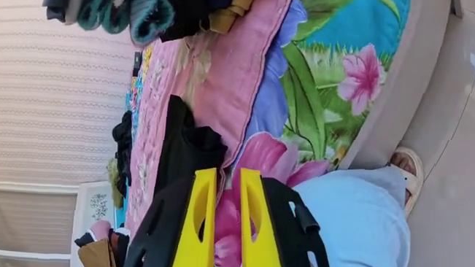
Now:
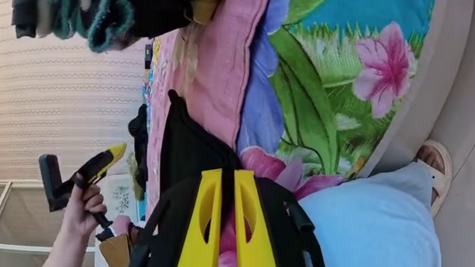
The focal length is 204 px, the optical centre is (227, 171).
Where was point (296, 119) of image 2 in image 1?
[296, 111]
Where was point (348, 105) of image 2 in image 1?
[333, 102]
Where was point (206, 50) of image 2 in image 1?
[221, 56]
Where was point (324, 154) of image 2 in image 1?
[314, 142]
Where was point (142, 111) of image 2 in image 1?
[127, 117]
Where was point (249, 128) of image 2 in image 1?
[258, 118]
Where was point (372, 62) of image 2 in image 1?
[353, 72]
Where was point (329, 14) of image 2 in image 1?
[325, 35]
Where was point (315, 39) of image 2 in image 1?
[313, 52]
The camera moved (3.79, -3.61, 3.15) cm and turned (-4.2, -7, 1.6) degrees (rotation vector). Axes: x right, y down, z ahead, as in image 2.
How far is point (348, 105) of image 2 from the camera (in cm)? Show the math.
Same point in image 1: (333, 102)
Lens distortion: too large to triangulate
Estimated depth ≈ 12.7 cm
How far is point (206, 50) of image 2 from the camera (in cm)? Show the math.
Same point in image 1: (221, 56)
Lens distortion: too large to triangulate
Estimated depth ≈ 19.3 cm
